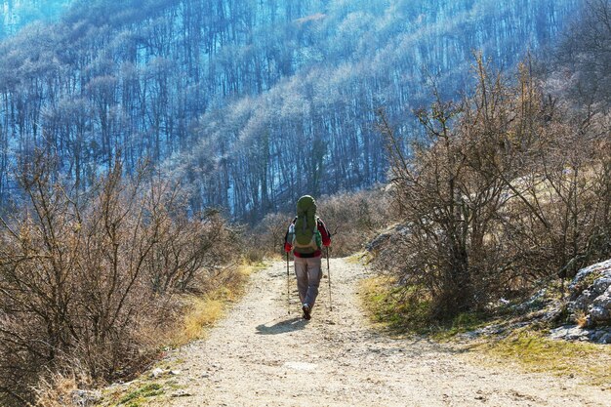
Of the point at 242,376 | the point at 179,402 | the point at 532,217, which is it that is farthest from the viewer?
the point at 532,217

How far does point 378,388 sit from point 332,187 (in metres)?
65.6

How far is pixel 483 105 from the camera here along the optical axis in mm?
7707

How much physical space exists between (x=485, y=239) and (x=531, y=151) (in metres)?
1.79

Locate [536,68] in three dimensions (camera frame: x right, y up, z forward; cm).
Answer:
(533, 311, 1077)

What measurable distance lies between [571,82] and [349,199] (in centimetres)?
2021

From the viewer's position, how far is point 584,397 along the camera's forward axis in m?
3.45

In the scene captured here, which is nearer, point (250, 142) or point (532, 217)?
point (532, 217)

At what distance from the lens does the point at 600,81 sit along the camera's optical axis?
108ft

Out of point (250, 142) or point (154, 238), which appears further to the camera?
point (250, 142)

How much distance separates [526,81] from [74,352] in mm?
8159

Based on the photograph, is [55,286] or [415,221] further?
[415,221]

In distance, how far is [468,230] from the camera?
8156mm

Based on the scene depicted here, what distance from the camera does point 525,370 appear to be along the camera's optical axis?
14.4 feet

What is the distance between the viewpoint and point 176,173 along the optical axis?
7281cm

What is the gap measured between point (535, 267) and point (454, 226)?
135 centimetres

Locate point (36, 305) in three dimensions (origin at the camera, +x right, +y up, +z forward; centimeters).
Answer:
(-368, -140, 639)

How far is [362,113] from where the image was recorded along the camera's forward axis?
79750 mm

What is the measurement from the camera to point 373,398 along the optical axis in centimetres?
396

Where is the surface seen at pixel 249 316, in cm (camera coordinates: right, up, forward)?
(-116, -234, 964)

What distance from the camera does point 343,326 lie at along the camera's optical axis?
7.97 metres

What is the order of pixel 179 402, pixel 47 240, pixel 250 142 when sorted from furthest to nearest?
pixel 250 142 → pixel 47 240 → pixel 179 402

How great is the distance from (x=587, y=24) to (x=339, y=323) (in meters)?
53.7
